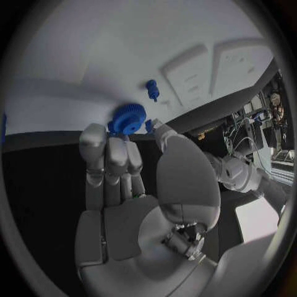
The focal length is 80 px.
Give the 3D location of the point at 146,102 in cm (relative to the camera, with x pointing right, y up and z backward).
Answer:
(0.0, 6.0, -12.7)

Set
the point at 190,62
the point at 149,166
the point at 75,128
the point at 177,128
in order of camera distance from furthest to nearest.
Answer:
the point at 149,166, the point at 177,128, the point at 75,128, the point at 190,62

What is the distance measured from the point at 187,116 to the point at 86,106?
0.28 metres

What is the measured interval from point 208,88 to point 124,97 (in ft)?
0.46

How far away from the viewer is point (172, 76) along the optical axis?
7.6 cm

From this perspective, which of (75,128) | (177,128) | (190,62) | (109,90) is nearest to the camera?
(190,62)

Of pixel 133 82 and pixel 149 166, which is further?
pixel 149 166

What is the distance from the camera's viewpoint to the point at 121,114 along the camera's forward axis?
0.12m

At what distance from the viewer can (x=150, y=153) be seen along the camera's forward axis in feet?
3.20

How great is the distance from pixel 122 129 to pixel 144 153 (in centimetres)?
75.3

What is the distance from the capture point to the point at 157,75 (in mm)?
80

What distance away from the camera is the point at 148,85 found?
8.9 centimetres

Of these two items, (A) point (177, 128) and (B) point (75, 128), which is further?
(A) point (177, 128)

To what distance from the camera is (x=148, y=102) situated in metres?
0.13

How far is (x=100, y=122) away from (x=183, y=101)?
0.16 meters

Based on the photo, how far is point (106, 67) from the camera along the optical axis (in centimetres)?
5.5

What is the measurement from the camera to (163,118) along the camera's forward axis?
0.21 metres

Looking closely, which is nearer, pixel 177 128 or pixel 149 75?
pixel 149 75

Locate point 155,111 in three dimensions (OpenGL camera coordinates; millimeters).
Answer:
(20, 62, -166)

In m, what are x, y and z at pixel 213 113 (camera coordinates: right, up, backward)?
(0.301, 0.125, -0.284)

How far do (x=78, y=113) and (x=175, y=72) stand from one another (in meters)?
0.13

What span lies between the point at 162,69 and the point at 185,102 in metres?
0.09

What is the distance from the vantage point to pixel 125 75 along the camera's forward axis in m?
0.07
